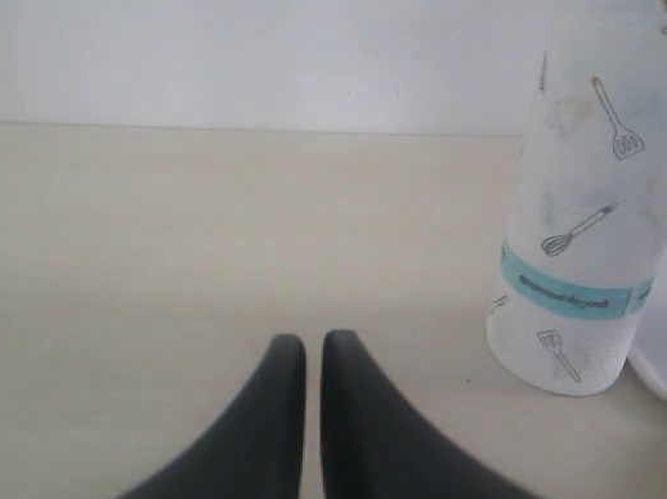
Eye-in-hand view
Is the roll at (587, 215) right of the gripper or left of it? right
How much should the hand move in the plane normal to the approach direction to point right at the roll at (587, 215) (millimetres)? right 132 millimetres, down 27 millimetres
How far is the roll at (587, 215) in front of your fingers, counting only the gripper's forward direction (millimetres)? 195 millimetres
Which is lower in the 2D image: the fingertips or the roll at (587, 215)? the fingertips
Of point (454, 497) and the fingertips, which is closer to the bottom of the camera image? point (454, 497)
